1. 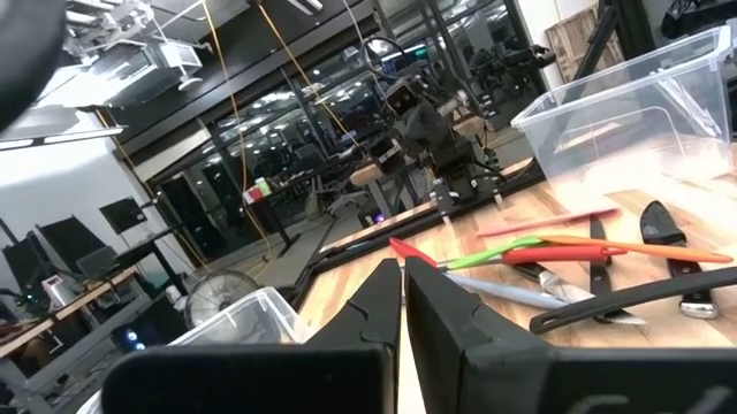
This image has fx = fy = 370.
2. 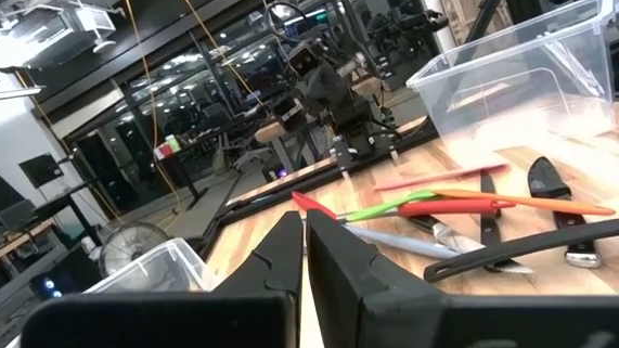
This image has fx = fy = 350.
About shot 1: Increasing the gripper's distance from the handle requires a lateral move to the left.
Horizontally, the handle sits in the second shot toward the right.
